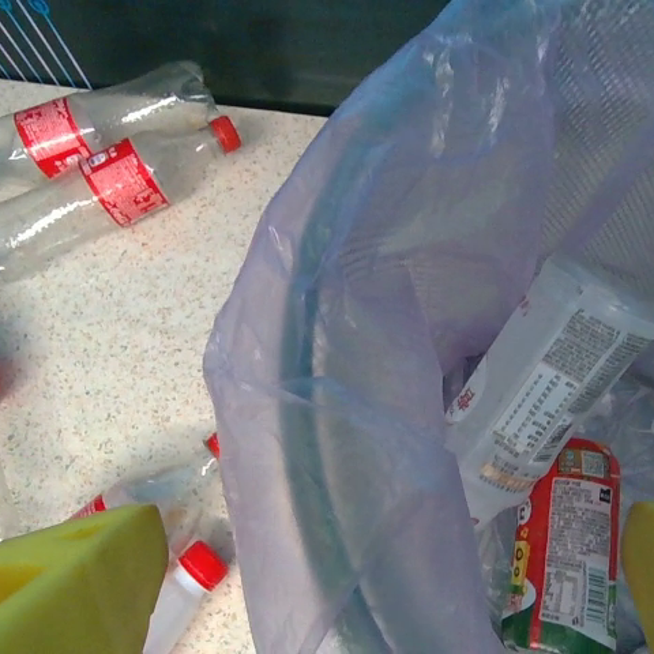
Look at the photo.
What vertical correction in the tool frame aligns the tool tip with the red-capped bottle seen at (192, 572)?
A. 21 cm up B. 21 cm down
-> B. 21 cm down
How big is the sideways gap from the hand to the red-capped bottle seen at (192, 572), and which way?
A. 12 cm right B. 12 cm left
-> B. 12 cm left
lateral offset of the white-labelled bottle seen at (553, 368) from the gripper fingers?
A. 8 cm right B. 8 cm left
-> A. 8 cm right
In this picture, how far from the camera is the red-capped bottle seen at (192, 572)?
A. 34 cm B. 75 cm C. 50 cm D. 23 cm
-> A. 34 cm
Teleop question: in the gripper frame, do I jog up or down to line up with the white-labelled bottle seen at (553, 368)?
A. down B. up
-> A. down
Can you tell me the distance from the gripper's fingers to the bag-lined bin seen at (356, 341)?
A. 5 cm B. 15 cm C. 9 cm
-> A. 5 cm
